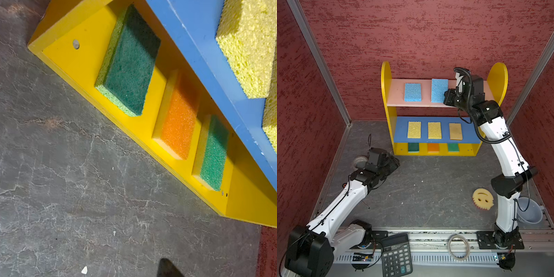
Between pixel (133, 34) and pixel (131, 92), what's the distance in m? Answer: 0.068
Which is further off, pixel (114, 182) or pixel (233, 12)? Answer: pixel (114, 182)
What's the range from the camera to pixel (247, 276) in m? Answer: 0.676
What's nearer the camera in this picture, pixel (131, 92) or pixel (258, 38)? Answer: pixel (258, 38)
